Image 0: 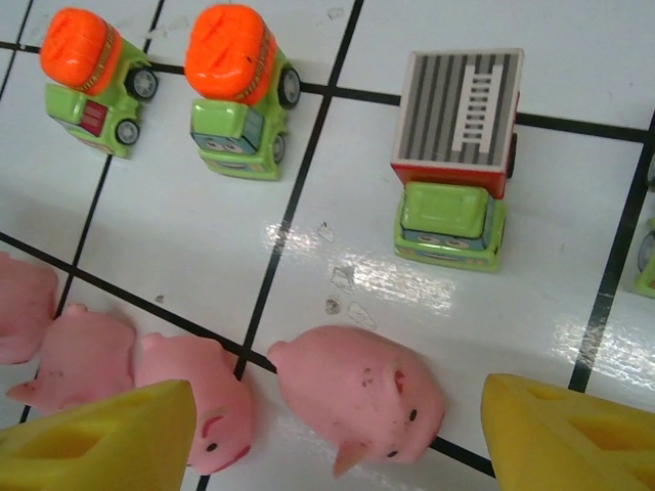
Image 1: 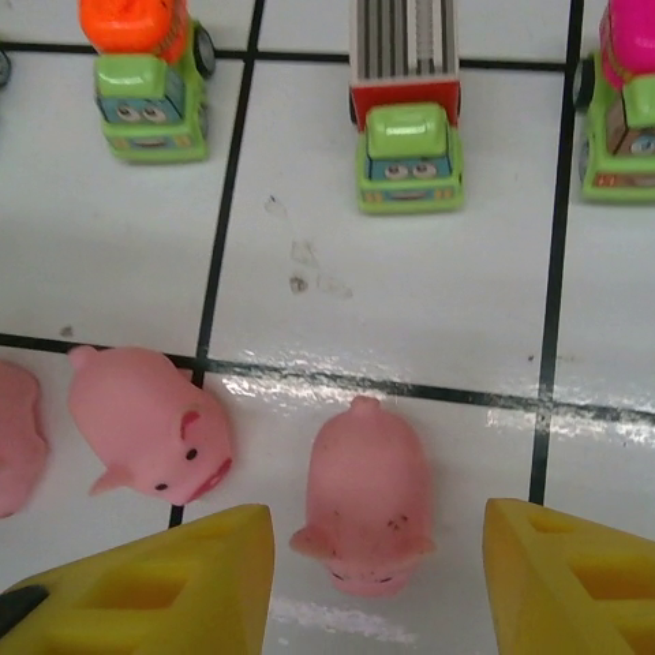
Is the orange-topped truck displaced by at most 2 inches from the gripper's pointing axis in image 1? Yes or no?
No.
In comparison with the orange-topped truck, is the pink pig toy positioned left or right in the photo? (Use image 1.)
Right.
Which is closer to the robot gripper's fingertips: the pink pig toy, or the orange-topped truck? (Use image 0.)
The pink pig toy.
